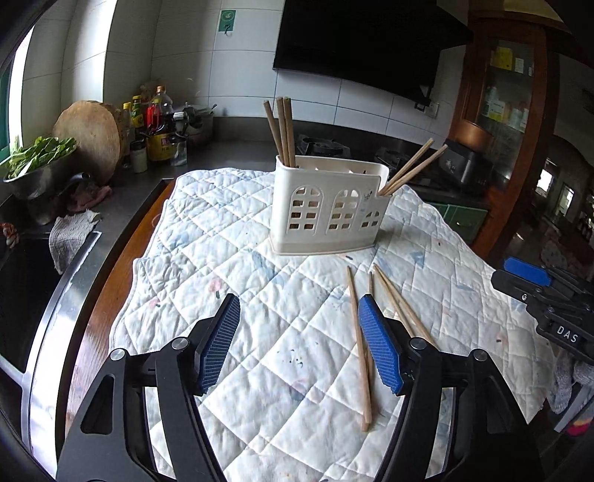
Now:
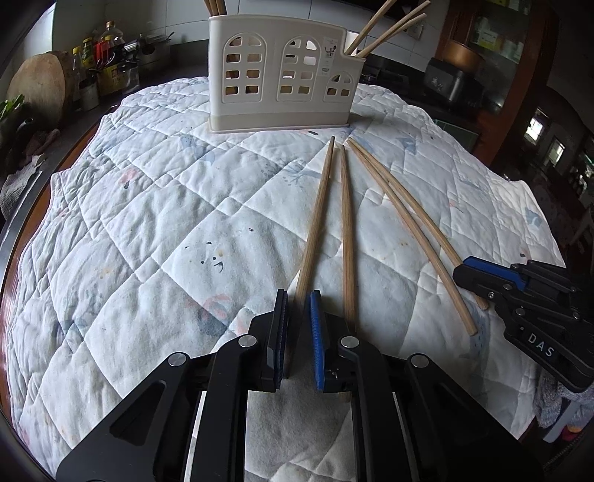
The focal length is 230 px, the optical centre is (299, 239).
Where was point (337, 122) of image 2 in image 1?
[366, 244]
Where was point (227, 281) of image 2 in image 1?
[305, 372]
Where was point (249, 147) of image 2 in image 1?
[306, 274]
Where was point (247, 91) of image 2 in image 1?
[305, 227]
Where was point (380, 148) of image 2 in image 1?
[396, 268]
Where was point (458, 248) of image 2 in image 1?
[442, 346]
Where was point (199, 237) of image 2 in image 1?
[285, 346]
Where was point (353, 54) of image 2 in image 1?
[384, 194]
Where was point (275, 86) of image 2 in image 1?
[326, 225]
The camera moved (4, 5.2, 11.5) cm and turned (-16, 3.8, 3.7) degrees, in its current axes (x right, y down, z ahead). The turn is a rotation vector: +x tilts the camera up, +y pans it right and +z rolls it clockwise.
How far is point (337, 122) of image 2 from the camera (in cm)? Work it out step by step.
In image 1: (366, 244)
Lens distortion: too large to triangulate
Depth by eye: about 28.4 cm
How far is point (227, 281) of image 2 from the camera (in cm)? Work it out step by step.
In image 1: (305, 372)
Lens distortion: too large to triangulate
Depth by eye: about 12.8 cm
